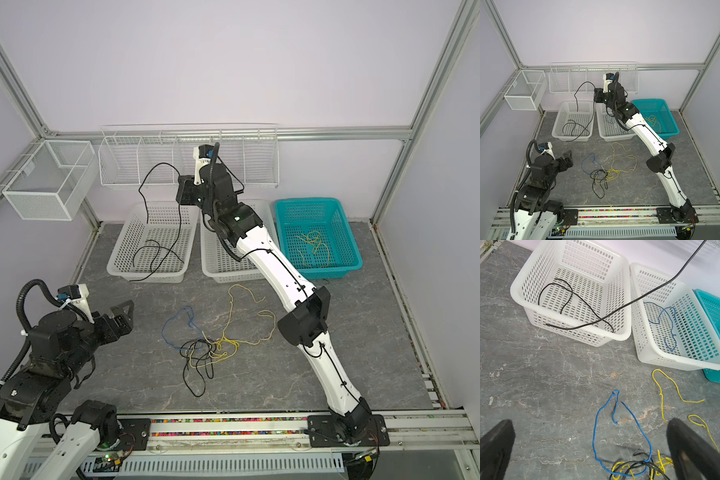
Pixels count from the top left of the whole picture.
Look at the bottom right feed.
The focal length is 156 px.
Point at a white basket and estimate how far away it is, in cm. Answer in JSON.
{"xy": [578, 337], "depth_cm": 39.1}
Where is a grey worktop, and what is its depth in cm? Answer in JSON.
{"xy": [483, 372], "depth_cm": 30.5}
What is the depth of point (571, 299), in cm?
48.2
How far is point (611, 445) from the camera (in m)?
0.317
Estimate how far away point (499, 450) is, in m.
0.082
